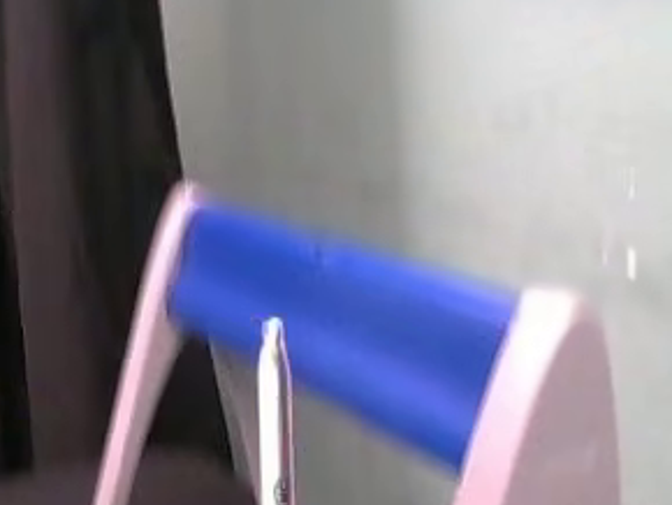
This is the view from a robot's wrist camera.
Along the optical axis, point (89, 401) is offset behind point (376, 406) by 56 centimetres.
From the viewpoint of this photo, point (251, 165) is 124 centimetres away.
Relative to the camera, point (631, 12) sits at a depth of 73 centimetres.
Out of point (156, 45) and point (624, 209), closest to the camera is point (624, 209).
The depth of point (462, 200) is 91 centimetres.
Point (156, 45) and point (89, 401) are 41 centimetres apart.
Going straight from point (251, 165) to point (462, 200) covers 41 centimetres.
